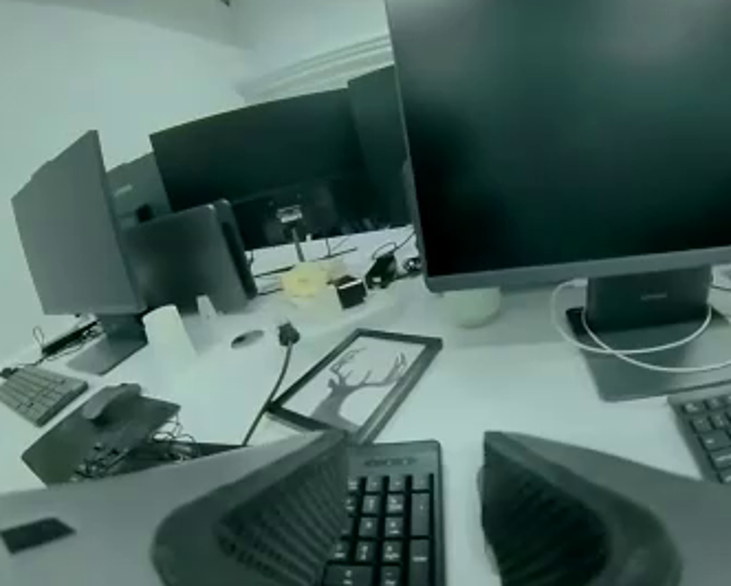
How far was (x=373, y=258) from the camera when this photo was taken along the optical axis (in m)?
0.90

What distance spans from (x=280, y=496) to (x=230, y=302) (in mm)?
715

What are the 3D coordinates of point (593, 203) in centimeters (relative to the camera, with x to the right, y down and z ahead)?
(20.1, -7.7, 24.5)

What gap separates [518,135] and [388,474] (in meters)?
0.32

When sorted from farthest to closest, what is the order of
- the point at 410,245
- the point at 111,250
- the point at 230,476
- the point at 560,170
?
1. the point at 410,245
2. the point at 111,250
3. the point at 560,170
4. the point at 230,476

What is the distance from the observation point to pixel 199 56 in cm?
242.6

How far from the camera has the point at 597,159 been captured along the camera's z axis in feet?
0.76

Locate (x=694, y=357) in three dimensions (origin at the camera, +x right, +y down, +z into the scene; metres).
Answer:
(0.359, 0.084, 0.261)

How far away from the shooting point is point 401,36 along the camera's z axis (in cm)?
26.1

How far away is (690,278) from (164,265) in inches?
39.17

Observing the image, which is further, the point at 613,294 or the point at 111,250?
the point at 111,250

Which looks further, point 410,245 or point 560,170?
point 410,245

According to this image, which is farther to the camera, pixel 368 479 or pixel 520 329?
pixel 520 329

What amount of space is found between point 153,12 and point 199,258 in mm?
2858

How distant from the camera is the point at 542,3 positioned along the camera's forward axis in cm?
20.5

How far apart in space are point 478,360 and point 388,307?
19.2 centimetres

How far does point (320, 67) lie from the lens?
9.001ft

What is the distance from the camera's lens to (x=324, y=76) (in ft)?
9.28

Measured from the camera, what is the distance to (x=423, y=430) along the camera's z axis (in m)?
0.33

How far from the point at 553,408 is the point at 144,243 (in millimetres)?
883

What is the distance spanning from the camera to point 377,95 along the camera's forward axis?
66.7 cm

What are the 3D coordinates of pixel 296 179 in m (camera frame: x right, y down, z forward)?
(-0.186, -0.291, 0.836)

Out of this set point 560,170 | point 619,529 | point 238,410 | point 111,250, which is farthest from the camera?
point 111,250
